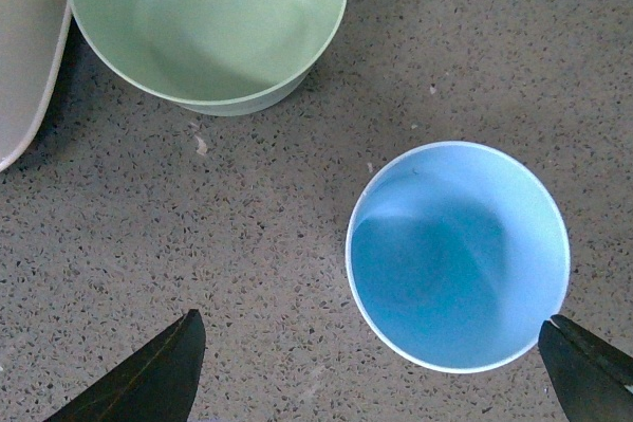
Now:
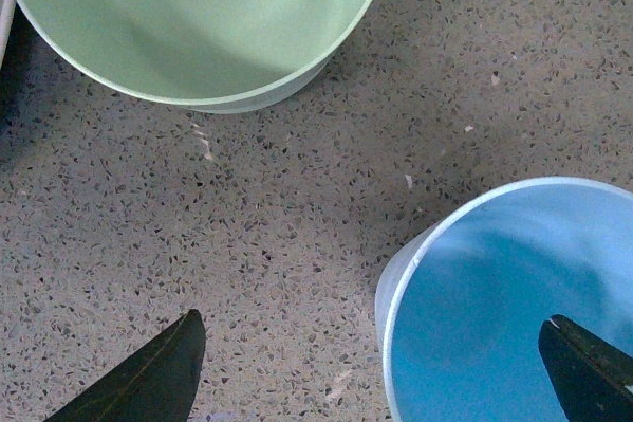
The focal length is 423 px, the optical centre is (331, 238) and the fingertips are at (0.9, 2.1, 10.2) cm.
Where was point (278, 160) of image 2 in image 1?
[268, 152]
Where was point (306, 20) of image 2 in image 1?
[288, 45]
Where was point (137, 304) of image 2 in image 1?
[158, 265]
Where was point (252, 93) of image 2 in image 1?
[250, 97]
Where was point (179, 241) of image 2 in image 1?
[191, 215]
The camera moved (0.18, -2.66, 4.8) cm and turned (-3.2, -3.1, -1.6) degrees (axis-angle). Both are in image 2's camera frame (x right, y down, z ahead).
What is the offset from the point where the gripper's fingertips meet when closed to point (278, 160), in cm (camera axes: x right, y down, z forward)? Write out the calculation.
Match in image 1: (268, 152)
Lens distortion: small
With the camera's turn undone = (268, 152) rotated by (3.2, 3.1, 1.6) degrees = (293, 126)
Shift in y = 126 − 160 = -34 px
Pixels from centre = 126 − 238 = -112 px
Depth = (focal length × move down − pixels from centre × move ahead) / shift = (423 × (-2.66) − (-112) × 4.8) / (-34) = (-1125.18 − (-537.6)) / (-34) = -587.58 / (-34) = 17.3 cm
Right of the camera = (x − centre x) × depth / focal length = (278 − 331) × 17.3 / 423 = -2.2 cm
Down from the camera = (y − centre y) × depth / focal length = (160 − 238) × 17.3 / 423 = -3.2 cm
Offset = (right, down, depth) − fingertips = (-2.2, -3.2, 17.3) − (0.9, 2.1, 10.2) = (-3.1, -5.3, 7.1) cm
Between the fingers? no
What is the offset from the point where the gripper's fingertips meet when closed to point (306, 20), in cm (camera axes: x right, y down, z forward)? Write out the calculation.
Match in image 1: (288, 45)
Lens distortion: small, but the point shifts too little to triangulate reliably
Depth by eye ≈ 16.7 cm
Right of the camera = (x − centre x) × depth / focal length = (306 − 331) × 16.7 / 423 = -1.0 cm
Down from the camera = (y − centre y) × depth / focal length = (20 − 238) × 16.7 / 423 = -8.6 cm
Offset = (right, down, depth) − fingertips = (-1.0, -8.6, 16.7) − (0.9, 2.1, 10.2) = (-1.9, -10.7, 6.5) cm
Between the fingers? no
